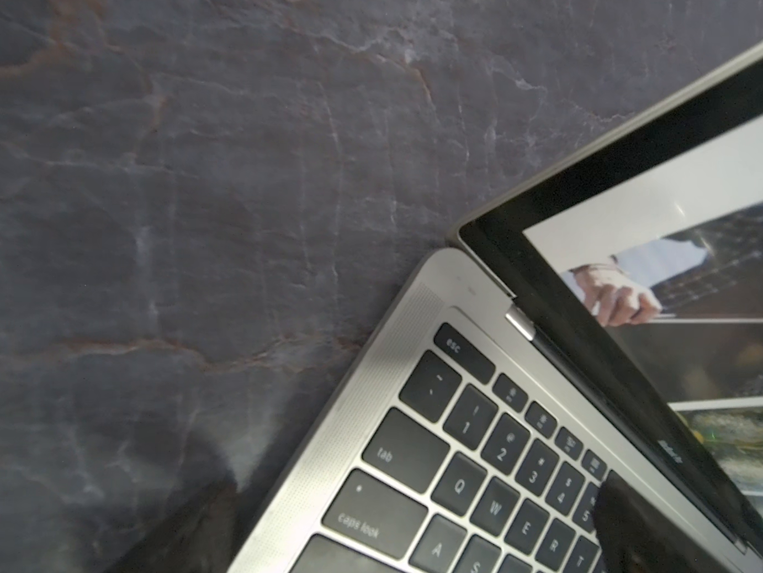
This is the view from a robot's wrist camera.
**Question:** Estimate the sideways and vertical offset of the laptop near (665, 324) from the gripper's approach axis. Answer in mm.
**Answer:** It's 78 millimeters to the right and 30 millimeters up in the gripper's frame.

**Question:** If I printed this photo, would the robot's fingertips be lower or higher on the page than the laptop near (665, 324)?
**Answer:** In the photo, the robot's fingertips appear lower than the laptop near (665, 324).

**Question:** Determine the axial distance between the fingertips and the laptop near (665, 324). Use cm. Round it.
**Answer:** Still 3 centimeters.

